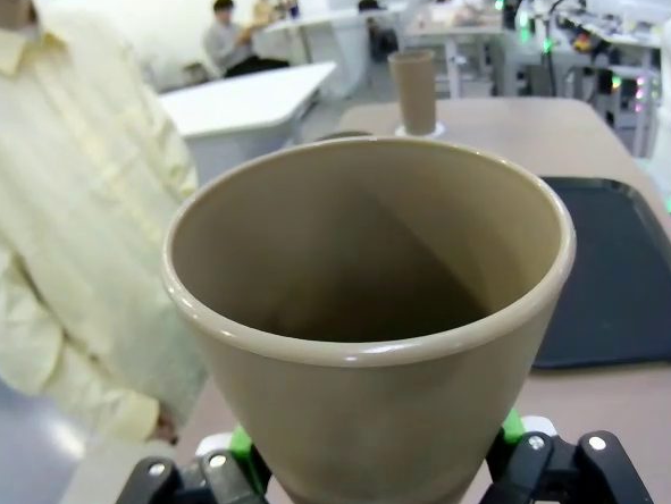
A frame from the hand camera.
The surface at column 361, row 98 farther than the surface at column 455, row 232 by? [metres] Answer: 3.79 m
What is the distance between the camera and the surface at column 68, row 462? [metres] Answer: 1.24 m
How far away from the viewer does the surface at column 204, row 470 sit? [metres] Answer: 0.09 m
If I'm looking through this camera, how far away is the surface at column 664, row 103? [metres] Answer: 0.63 m
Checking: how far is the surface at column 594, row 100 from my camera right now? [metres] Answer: 2.00 m
